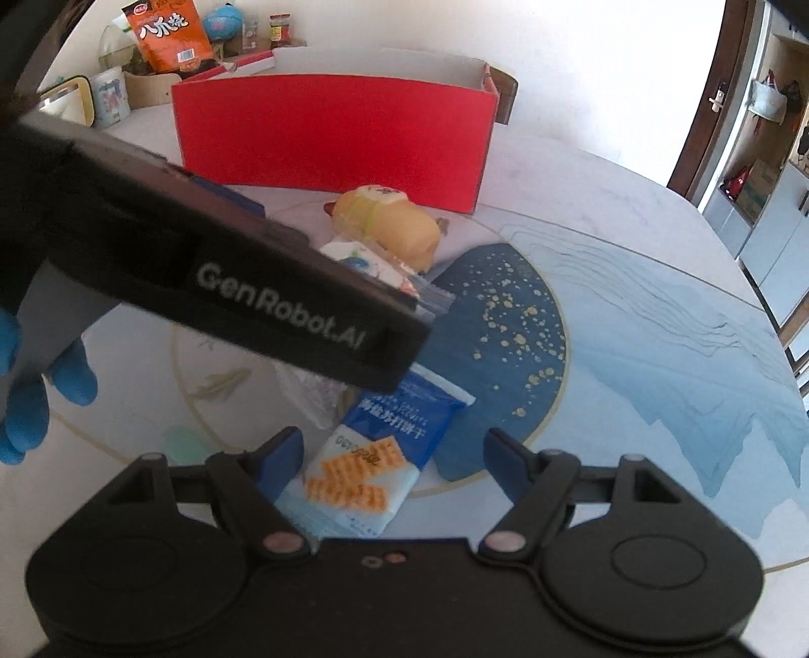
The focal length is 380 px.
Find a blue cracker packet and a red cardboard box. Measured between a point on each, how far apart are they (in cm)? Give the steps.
Blue cracker packet: pixel (369, 464), depth ≈ 14.4 cm
Red cardboard box: pixel (302, 117), depth ≈ 24.6 cm
Gap in the image plane ≈ 23.2 cm
Depth gap = 24.6 − 14.4 = 10.2 cm
Total distance = √(gap in the image plane² + depth gap²) = √(23.2² + 10.2²) = 25.3 cm
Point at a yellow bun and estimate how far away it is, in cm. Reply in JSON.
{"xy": [383, 213], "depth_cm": 20.5}
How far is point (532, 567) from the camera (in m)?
0.05
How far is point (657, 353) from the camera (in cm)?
21.9
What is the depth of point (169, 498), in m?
0.06
